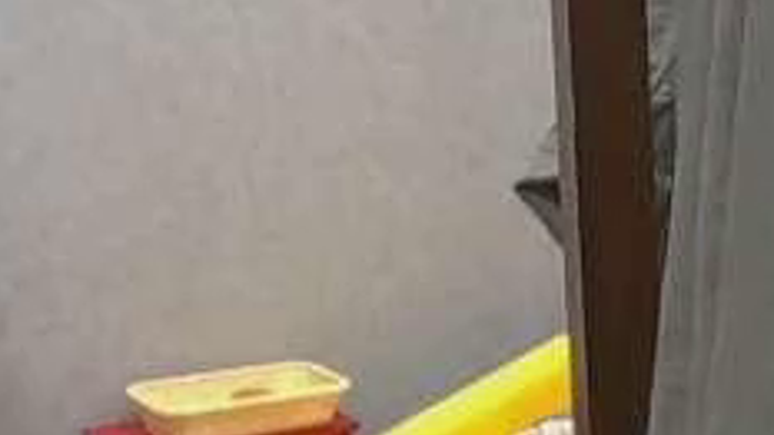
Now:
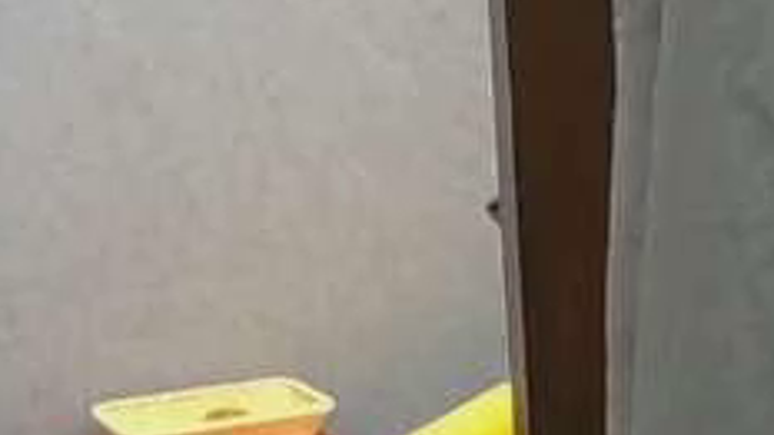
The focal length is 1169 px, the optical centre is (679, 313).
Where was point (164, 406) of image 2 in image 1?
[194, 386]
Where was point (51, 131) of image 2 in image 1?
[88, 131]
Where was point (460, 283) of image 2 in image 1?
[463, 273]
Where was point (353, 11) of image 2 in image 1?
[365, 19]
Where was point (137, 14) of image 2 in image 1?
[167, 23]
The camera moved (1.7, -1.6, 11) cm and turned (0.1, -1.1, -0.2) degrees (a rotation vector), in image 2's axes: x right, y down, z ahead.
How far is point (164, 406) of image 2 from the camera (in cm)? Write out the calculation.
In image 1: (194, 386)
Lens distortion: small
With the camera's turn undone = (194, 386) rotated by (-0.1, 1.1, 0.2) degrees = (220, 386)
Disparity in x = 220 - 164 = 56 px
Pixels from centre = 220 - 679 = -459 px
Depth = (focal length · move right - pixels from centre · move ahead) / disparity = (1169 · 1.7 - (-459) · 11) / 56 = (1987.3 - (-5049)) / 56 = 7036.3 / 56 = 125.6 cm
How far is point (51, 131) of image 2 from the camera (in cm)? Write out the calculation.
In image 1: (88, 131)
Lens distortion: small
With the camera's turn undone = (88, 131) rotated by (-0.1, 1.1, 0.2) degrees = (117, 133)
Disparity in x = 117 - 51 = 66 px
Pixels from centre = 117 - 679 = -562 px
Depth = (focal length · move right - pixels from centre · move ahead) / disparity = (1169 · 1.7 - (-562) · 11) / 66 = (1987.3 - (-6182)) / 66 = 8169.3 / 66 = 123.8 cm
